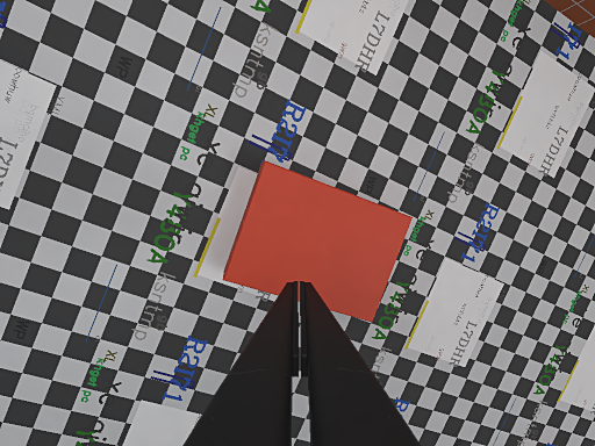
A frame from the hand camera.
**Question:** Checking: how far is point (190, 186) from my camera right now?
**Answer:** 18.6 cm

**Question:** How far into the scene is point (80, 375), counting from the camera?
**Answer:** 18.9 cm

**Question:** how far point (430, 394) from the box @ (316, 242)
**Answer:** 16.4 cm

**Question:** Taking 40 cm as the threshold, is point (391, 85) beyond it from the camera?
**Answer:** no

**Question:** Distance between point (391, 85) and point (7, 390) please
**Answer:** 30.1 cm

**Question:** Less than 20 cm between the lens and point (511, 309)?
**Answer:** no

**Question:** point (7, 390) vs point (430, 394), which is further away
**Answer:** point (430, 394)

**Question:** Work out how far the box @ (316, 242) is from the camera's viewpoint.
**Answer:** 18.4 cm

